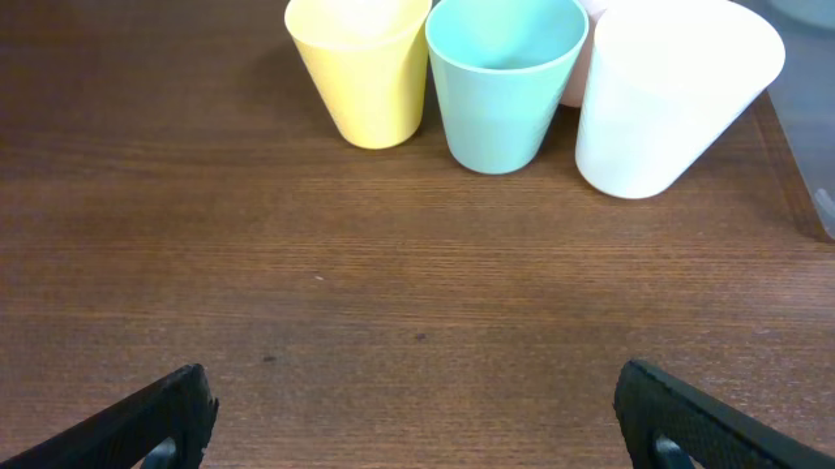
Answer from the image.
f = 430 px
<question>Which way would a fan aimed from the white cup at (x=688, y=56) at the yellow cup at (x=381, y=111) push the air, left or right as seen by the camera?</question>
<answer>Left</answer>
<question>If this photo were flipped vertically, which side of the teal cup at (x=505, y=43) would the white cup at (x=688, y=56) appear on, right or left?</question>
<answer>Right</answer>
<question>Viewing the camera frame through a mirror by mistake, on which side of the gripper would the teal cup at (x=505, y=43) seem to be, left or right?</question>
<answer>Left</answer>
